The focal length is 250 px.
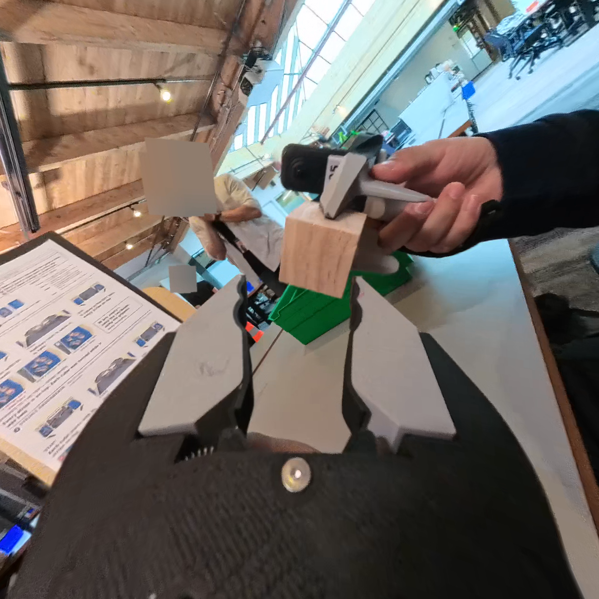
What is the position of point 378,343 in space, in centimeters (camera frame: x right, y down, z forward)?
(2.7, 1.5, 8.7)

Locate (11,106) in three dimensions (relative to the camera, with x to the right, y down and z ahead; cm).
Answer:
(-214.4, -143.5, 187.2)

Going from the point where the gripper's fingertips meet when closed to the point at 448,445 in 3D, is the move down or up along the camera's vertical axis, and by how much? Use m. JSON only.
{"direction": "down", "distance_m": 0.048}

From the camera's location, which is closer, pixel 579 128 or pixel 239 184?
pixel 579 128

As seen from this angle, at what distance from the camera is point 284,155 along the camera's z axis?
9.94 inches

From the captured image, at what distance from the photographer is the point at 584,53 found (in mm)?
3064

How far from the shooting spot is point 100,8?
2.224m

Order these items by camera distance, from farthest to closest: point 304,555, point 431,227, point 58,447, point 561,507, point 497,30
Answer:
1. point 497,30
2. point 58,447
3. point 431,227
4. point 561,507
5. point 304,555

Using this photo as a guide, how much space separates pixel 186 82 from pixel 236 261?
12.323ft

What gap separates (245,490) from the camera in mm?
47

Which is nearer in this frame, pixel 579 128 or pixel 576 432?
pixel 576 432

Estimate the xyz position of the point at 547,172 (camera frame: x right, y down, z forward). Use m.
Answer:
(0.207, -0.106, 0.209)

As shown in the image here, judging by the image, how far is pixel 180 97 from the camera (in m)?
3.793

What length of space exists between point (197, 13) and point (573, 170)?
447.7cm

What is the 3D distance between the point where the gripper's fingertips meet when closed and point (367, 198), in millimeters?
114

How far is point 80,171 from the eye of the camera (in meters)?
3.423

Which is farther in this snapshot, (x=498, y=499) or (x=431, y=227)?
(x=431, y=227)

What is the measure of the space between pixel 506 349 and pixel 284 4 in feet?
15.721

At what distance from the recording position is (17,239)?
3223 mm

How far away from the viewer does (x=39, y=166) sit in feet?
8.462

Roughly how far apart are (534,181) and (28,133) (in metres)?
4.094

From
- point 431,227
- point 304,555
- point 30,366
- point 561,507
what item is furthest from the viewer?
point 30,366

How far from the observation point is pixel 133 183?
4474mm

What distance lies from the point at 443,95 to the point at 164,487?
3.969 m

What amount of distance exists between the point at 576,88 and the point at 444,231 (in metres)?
4.044

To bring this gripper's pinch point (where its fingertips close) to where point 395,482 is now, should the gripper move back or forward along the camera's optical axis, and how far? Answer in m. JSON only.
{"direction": "back", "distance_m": 0.104}

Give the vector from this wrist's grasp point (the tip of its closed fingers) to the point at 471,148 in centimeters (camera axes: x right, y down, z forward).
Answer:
(13.9, -10.8, 5.0)
